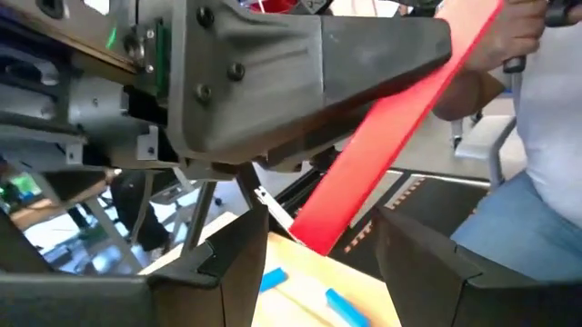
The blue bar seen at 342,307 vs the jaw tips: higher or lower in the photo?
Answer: Lower
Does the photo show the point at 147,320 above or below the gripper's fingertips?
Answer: Below
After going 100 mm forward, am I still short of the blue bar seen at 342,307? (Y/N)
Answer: Y
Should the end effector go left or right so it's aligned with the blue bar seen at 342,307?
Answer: Right
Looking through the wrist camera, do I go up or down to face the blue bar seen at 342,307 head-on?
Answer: Down
